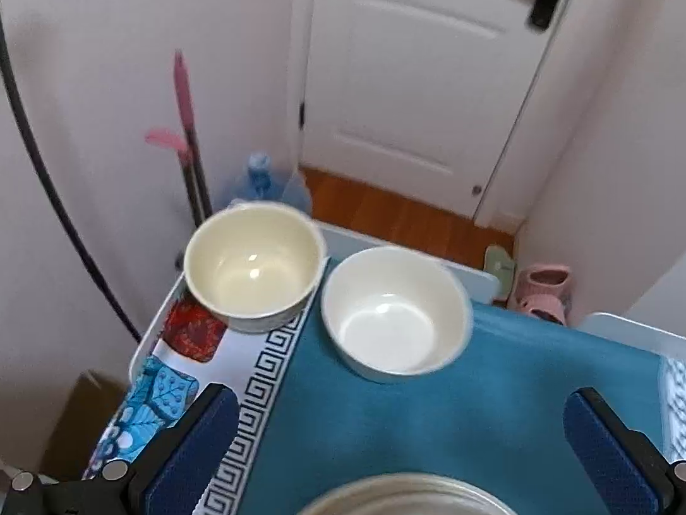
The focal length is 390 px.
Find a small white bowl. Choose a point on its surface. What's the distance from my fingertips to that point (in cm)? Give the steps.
Where the fingertips would meet: at (396, 389), depth ≈ 13.1 cm
Small white bowl: at (397, 315), depth ≈ 33.4 cm
Forward = object depth - fingertip depth = 33.4 - 13.1 = 20.3 cm
Right of the fingertips ≈ 0.0 cm
Down from the fingertips ≈ -1.2 cm
Total distance = sqrt(forward^2 + right^2 + down^2) = sqrt(20.3^2 + 0.0^2 + (-1.2)^2) = 20.3 cm
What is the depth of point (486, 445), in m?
0.333
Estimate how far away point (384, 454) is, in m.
0.312
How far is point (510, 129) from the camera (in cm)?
113.0
